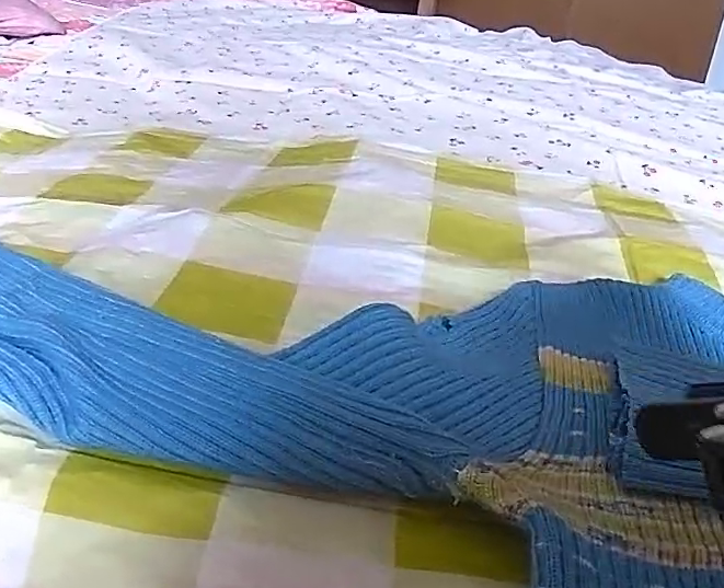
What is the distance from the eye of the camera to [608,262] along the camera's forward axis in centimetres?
44.6

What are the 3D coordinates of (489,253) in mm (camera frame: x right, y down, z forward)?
(68, -22, 440)

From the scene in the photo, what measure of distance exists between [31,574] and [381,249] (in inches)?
9.87

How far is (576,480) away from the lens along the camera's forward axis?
0.873 ft

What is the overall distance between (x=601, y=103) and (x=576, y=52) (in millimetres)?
363

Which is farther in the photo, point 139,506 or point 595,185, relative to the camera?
point 595,185

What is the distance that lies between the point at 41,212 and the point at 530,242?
0.908 ft

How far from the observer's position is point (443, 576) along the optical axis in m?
0.232

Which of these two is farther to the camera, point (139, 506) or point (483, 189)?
point (483, 189)

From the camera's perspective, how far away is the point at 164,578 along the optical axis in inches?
8.85

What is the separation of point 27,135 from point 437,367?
0.439 metres

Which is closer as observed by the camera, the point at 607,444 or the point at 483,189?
the point at 607,444

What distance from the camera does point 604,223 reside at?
0.504m

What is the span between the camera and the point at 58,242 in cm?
39.7

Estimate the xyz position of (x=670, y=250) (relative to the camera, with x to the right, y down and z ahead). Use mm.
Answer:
(182, -29, 464)

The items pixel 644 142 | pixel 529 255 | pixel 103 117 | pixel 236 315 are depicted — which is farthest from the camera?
pixel 644 142

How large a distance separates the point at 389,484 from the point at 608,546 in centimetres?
7.2

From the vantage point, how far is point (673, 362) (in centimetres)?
34.1

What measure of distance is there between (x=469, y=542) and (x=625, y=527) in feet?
0.172

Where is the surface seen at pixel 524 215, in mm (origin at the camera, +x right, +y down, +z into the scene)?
(99, -50, 500)

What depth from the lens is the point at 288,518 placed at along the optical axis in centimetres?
24.8

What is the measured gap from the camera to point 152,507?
246mm

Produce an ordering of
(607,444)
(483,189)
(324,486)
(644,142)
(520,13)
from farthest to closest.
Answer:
(520,13)
(644,142)
(483,189)
(607,444)
(324,486)
